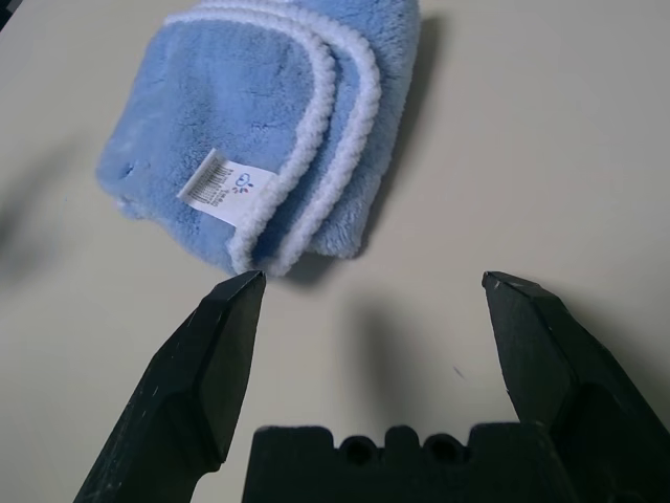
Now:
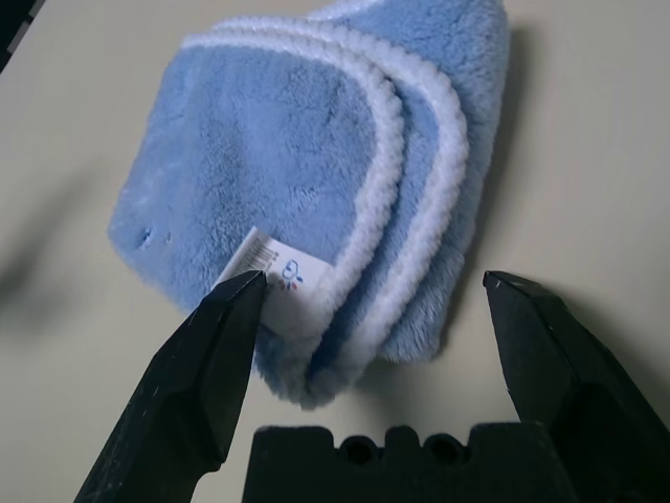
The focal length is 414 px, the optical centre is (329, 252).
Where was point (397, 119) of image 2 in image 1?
[330, 72]
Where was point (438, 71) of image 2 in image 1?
[360, 36]
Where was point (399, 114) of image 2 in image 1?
[332, 68]
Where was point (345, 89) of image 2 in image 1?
[293, 50]
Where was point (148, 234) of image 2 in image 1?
[131, 168]
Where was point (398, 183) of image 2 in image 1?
[329, 117]
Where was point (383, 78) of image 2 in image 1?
[322, 43]
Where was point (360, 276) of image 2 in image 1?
[298, 181]
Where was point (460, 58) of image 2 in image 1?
[378, 29]
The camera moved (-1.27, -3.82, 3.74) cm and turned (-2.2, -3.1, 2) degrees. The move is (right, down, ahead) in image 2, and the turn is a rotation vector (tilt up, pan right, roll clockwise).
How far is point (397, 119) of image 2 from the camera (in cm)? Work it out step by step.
Match in image 1: (330, 72)
Lens distortion: small
With the camera's turn undone = (330, 72) rotated by (2.2, 3.1, -2) degrees = (346, 52)
Parallax in y = 52 - 119 = -67 px
Pixels from centre = 52 - 252 = -200 px
Depth = (focal length * move down - pixels from centre * move ahead) / parallax = (414 * (-3.82) - (-200) * 3.74) / (-67) = (-1581.48 - (-748)) / (-67) = -833.48 / (-67) = 12.4 cm
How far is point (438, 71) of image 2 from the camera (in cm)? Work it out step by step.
Match in image 1: (360, 36)
Lens distortion: small
With the camera's turn undone = (360, 36) rotated by (2.2, 3.1, -2) degrees = (375, 13)
Parallax in x = 375 - 438 = -63 px
Pixels from centre = 375 - 329 = 46 px
Depth = (focal length * move right - pixels from centre * move ahead) / parallax = (414 * (-1.27) - 46 * 3.74) / (-63) = (-525.78 - 172.04) / (-63) = -697.82 / (-63) = 11.1 cm
